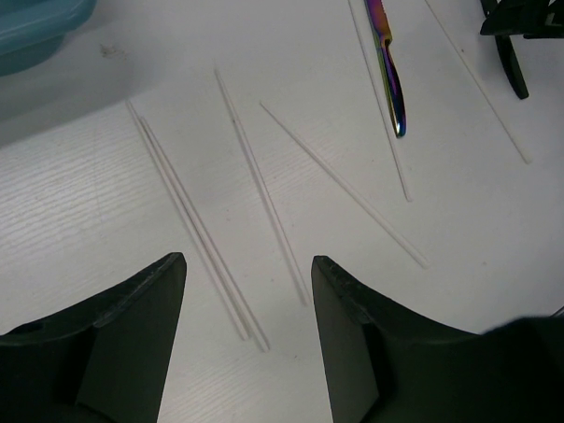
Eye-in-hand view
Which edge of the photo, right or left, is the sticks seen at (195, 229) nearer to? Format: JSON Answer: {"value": "left"}
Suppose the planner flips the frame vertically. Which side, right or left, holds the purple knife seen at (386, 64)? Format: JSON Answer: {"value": "right"}
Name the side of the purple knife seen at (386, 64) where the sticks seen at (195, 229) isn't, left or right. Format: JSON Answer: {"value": "right"}
